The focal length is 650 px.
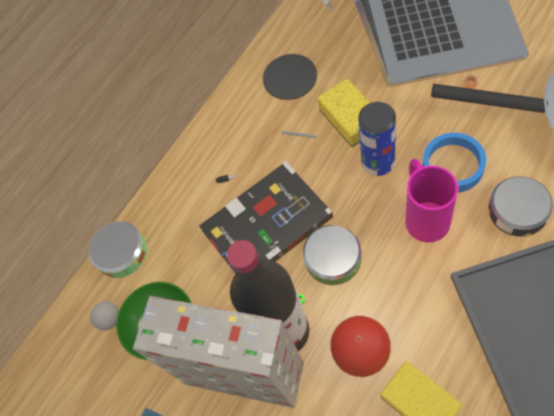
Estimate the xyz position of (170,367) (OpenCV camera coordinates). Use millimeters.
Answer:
(-129, 193, 792)

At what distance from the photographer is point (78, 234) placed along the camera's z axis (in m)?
2.089

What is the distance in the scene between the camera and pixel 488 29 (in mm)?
1092

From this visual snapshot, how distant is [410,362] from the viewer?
889mm

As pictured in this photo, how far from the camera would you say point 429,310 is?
3.004ft

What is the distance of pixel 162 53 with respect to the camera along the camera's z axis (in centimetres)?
236.2

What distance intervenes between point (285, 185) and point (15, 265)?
54.20 inches

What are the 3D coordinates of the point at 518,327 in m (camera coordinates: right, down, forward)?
(0.328, 0.162, 0.884)

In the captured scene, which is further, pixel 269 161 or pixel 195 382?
pixel 269 161

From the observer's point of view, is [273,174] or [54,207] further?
[54,207]

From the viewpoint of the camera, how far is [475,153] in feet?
3.286

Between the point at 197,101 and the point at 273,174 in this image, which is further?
the point at 197,101

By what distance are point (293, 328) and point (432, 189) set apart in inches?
11.65

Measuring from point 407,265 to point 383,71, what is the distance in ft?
1.043

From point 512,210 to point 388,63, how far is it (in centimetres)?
33.2

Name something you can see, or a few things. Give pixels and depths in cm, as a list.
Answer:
- bottle (266, 291): 72.6 cm
- sponge (344, 109): 103.7 cm
- coaster (289, 76): 112.3 cm

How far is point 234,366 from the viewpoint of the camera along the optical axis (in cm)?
70.3

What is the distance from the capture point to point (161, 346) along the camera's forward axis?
2.379ft
